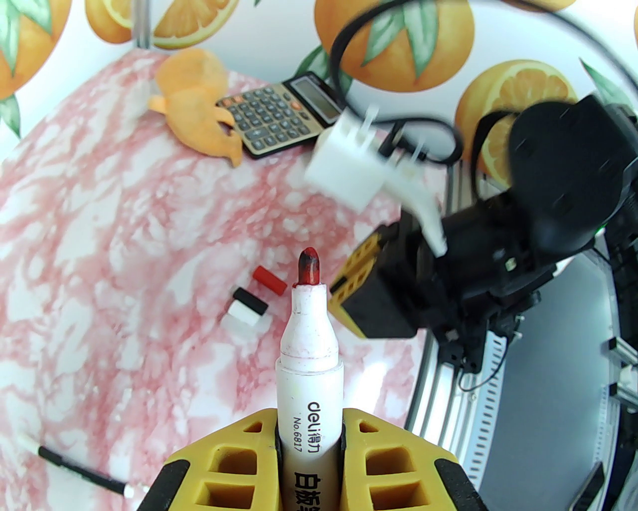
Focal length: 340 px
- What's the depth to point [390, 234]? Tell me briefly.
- Somewhere near 22.4 cm.
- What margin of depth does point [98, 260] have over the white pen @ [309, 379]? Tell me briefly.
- Point [98, 260] sits 26.2 cm further back.
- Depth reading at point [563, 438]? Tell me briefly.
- About 35.5 cm.
